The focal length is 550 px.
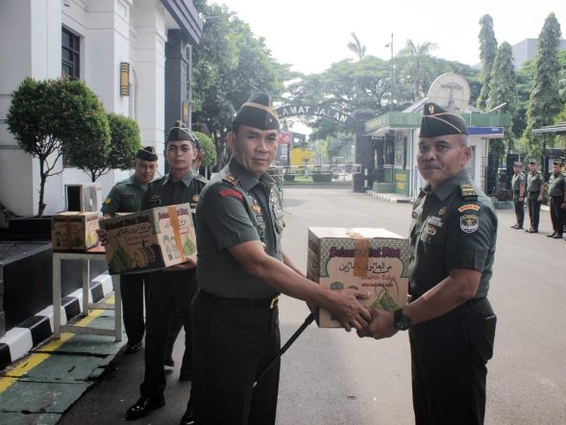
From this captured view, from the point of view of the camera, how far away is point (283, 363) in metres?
4.63

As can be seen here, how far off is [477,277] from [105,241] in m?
2.59

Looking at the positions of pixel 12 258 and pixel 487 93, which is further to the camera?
pixel 487 93

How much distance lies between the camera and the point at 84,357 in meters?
4.64

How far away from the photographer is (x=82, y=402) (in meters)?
3.85

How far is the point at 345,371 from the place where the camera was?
4.44 metres

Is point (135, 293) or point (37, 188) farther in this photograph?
point (37, 188)

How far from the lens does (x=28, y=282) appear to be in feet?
16.2

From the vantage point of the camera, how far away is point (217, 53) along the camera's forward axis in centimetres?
2238

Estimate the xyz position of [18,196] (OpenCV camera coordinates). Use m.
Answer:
(-3.26, -0.20, 6.84)

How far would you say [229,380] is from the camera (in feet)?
8.18

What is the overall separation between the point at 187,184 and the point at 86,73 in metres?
6.87

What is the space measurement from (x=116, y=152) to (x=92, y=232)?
332 cm

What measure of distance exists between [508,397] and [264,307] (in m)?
2.38

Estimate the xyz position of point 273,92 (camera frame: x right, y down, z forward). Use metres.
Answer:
(-0.51, -6.37, 29.24)

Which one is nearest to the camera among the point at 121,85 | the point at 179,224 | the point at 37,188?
the point at 179,224

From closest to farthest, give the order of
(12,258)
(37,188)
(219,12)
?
(12,258) < (37,188) < (219,12)

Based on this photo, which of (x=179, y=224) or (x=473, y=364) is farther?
(x=179, y=224)

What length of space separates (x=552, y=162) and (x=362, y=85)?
60.7 ft

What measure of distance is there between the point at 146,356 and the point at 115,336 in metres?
1.36

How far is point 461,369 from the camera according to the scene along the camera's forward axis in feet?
7.95

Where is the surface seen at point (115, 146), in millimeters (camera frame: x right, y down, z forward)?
(-2465, -971, 8158)

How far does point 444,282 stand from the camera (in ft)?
7.78
